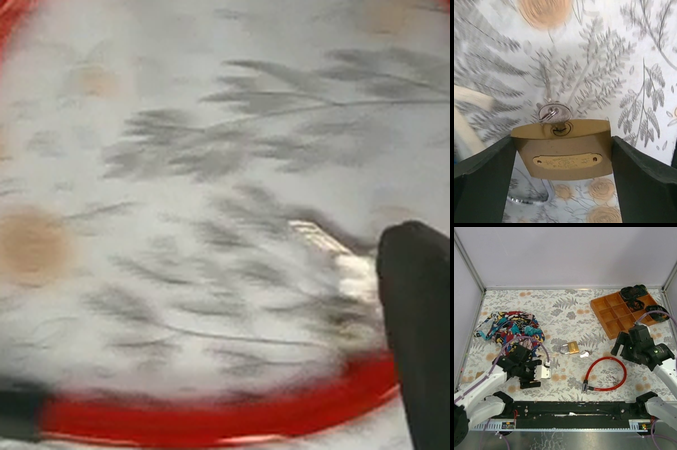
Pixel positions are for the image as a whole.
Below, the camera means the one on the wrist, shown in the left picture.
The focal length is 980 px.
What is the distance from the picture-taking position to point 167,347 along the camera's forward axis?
1.059 ft

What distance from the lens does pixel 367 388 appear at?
303mm

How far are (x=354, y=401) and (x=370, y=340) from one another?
0.062 feet

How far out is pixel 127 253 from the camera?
313 millimetres

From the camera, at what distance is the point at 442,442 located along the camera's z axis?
0.125 metres

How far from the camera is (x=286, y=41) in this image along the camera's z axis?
27.3 cm

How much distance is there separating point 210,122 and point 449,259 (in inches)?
6.67

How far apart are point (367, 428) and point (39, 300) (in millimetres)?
113

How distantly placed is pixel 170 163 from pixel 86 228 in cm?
3.8

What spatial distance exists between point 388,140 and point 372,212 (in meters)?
0.023

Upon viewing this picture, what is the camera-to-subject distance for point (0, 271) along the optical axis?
1.075ft

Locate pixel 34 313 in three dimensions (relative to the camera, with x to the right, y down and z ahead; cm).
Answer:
(-6.5, 3.0, 33.1)

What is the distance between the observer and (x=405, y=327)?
140 millimetres

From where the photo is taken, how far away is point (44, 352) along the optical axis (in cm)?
33.6

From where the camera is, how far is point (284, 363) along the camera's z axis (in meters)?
0.314

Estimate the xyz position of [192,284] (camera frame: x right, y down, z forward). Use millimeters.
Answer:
(-11, 18, 311)

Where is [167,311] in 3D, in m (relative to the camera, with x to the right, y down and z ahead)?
(-0.019, 0.027, 0.318)
